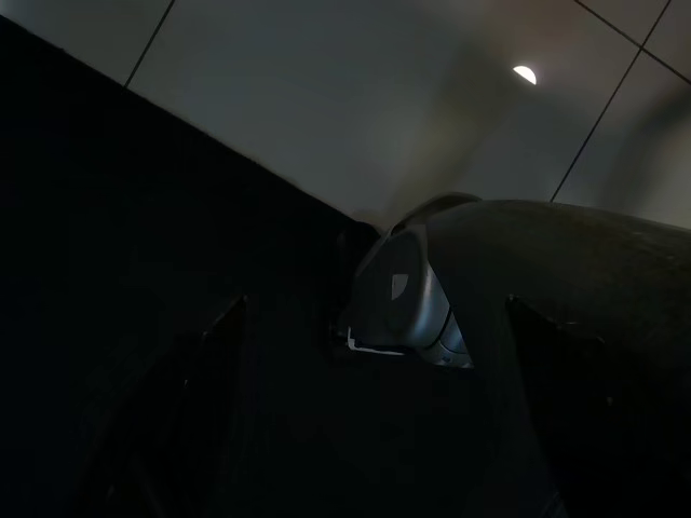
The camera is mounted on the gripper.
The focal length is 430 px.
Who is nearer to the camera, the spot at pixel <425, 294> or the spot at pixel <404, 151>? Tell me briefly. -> The spot at pixel <425, 294>.
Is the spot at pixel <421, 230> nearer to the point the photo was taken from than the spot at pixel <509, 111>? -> Yes
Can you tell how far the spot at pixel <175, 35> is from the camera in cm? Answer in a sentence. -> The spot at pixel <175, 35> sits about 54.1 cm away.
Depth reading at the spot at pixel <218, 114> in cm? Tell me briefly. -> 55.2 cm or so.
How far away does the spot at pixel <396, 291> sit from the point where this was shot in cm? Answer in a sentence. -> The depth is 26.7 cm.
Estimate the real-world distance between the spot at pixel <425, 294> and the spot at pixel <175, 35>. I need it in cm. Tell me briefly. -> Best guess: 50.5 cm.
